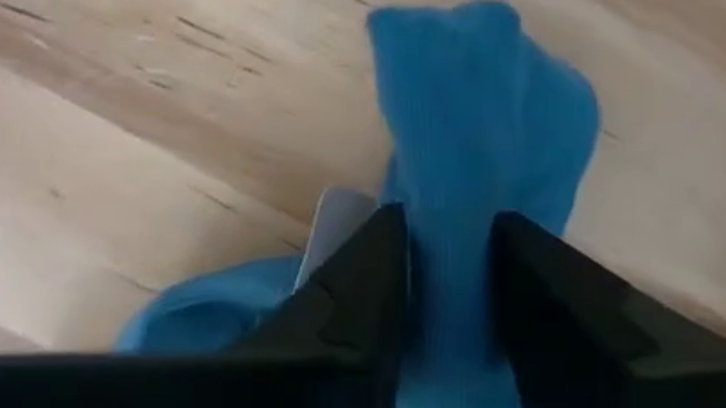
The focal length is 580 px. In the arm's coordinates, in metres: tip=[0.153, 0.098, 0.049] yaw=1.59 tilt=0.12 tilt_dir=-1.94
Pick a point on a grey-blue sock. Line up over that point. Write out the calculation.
Grey-blue sock: pixel (478, 112)
Going straight down, the gripper lands at: (454, 231)
Offset right in the image ≈ 0.003 m
Offset up in the image ≈ 0.023 m
Image right, in the arm's axes = (cos(yaw), sin(yaw)) = (cos(1.59), sin(1.59)) = (-0.019, 1.000)
Image up, in the arm's axes = (-sin(yaw), cos(yaw)) = (-1.000, -0.019)
Move = offset right · image right + offset up · image up = 0.003 · (-0.019, 1.000) + 0.023 · (-1.000, -0.019) = (-0.023, 0.003) m
Target = tip + move = (0.153, 0.098) + (-0.023, 0.003) = (0.130, 0.101) m
Distance to move = √((-0.023)² + 0.003²) = 0.023 m
Lined up before the move (within 0.02 m)? 0.023 ≥ 0.02, so no
